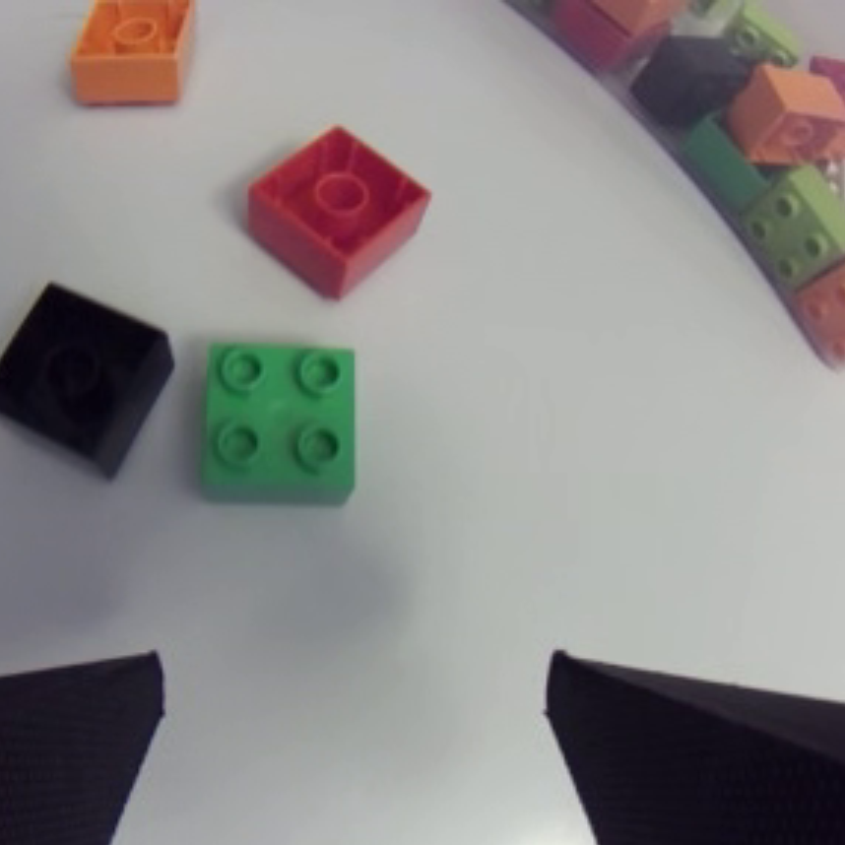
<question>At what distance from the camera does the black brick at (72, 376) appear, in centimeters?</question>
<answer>That's 13.1 centimeters.</answer>
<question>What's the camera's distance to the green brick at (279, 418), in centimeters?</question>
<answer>I'd say 13.7 centimeters.</answer>
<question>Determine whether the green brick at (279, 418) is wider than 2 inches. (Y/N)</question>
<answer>N</answer>
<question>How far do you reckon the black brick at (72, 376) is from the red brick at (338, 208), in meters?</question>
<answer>0.077 meters</answer>
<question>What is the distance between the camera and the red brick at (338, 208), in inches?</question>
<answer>6.2 inches.</answer>
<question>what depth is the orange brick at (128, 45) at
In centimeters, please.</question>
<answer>About 15.2 centimeters from the camera.</answer>
